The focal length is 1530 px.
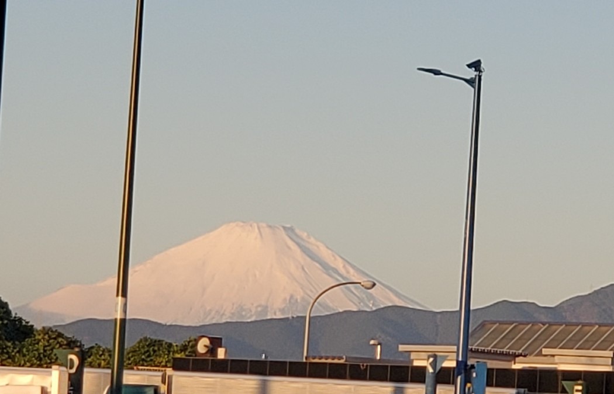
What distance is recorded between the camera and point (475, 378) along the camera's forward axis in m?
29.4

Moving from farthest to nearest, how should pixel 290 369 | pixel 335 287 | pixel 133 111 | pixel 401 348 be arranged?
pixel 335 287 > pixel 401 348 > pixel 290 369 > pixel 133 111

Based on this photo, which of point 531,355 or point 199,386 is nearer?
point 199,386

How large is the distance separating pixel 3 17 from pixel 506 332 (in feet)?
166

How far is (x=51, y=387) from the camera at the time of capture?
139 ft

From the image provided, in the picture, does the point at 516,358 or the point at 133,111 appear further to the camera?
the point at 516,358

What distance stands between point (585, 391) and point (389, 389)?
9.16 meters

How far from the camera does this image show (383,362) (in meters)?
62.9

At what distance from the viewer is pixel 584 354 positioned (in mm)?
48500

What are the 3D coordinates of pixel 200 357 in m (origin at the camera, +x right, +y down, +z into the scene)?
(-3.58, 5.39, 51.12)

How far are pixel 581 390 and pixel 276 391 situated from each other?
13293 millimetres

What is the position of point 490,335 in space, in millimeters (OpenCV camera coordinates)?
(7850, 5915, 65125)

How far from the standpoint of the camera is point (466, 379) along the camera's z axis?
2938 cm

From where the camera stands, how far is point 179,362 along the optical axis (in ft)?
159

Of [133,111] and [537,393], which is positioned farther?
[537,393]

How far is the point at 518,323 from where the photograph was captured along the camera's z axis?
65.9 m

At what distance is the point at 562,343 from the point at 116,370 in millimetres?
38678

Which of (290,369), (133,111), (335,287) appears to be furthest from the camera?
(335,287)

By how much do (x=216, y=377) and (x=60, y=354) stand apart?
61.6 ft

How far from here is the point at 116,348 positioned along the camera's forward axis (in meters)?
23.6

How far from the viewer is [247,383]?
4584 cm

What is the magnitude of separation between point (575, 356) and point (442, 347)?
4371 mm

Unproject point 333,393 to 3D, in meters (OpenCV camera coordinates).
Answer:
(0.77, 5.65, 43.88)
